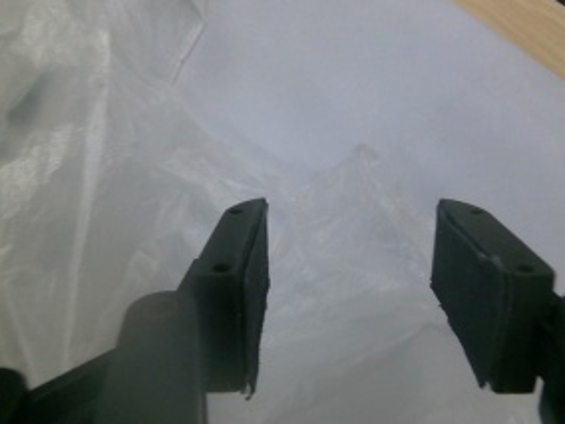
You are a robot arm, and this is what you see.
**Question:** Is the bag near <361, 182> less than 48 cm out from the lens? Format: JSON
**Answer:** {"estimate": true}

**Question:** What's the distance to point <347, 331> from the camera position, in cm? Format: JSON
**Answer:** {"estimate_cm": 18.9}

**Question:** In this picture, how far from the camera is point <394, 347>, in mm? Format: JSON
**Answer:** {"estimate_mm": 184}

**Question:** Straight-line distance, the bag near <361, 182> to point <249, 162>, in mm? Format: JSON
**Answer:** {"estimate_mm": 58}

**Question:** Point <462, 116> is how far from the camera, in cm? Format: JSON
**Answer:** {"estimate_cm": 22.3}

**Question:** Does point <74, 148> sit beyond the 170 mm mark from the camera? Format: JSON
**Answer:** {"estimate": true}

